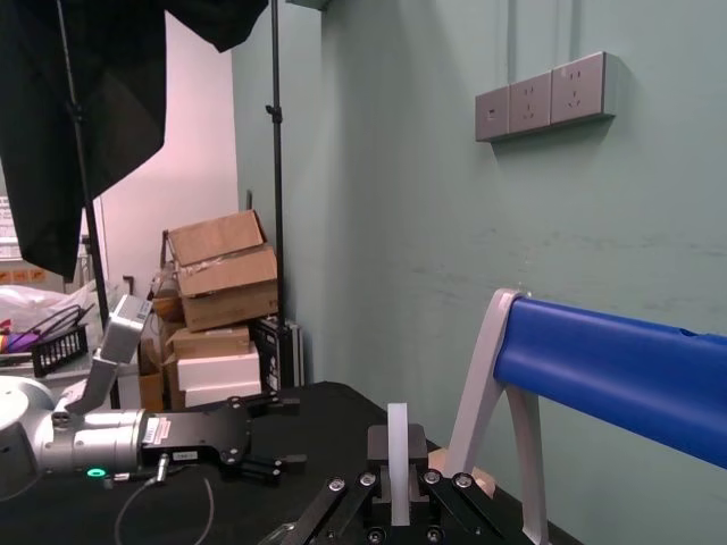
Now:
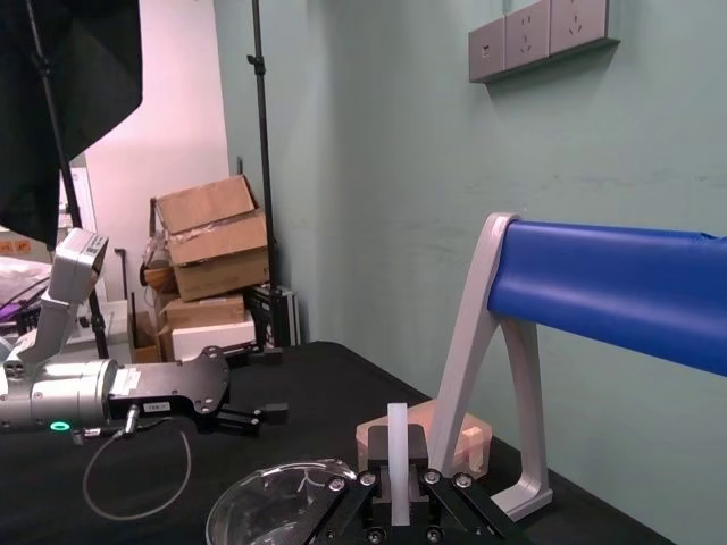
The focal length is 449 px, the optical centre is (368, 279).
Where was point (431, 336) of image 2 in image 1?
[434, 378]
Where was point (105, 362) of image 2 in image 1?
[139, 412]
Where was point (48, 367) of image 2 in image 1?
[87, 416]
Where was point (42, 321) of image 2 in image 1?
[91, 378]
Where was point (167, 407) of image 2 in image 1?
[195, 456]
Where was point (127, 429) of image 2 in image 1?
[159, 478]
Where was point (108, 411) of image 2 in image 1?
[140, 459]
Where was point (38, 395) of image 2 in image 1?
[79, 444]
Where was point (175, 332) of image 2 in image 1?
[181, 362]
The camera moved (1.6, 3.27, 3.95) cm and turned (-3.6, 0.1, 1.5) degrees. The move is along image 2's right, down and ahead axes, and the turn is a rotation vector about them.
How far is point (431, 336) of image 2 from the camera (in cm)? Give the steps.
Same point in image 1: (434, 378)
Lens distortion: small
Corrected for the turn = (434, 378) rotated by (3.6, -0.1, -1.5) degrees = (435, 347)
Shift in y = 347 - 336 = 11 px
Pixels from centre = 347 - 279 = 68 px
Depth = (focal length * move down - pixels from centre * move ahead) / shift = (449 * 3.27 - 68 * 3.95) / 11 = (1468.23 - 268.6) / 11 = 1199.63 / 11 = 109.1 cm
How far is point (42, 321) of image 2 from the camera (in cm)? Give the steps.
Same point in image 1: (91, 378)
Lens distortion: small
Corrected for the turn = (91, 378) rotated by (3.6, -0.1, -1.5) degrees = (96, 356)
Shift in x = 96 - 42 = 54 px
Pixels from centre = 96 - 368 = -272 px
Depth = (focal length * move right - pixels from centre * move ahead) / shift = (449 * 1.6 - (-272) * 3.95) / 54 = (718.4 - (-1074.4)) / 54 = 1792.8 / 54 = 33.2 cm
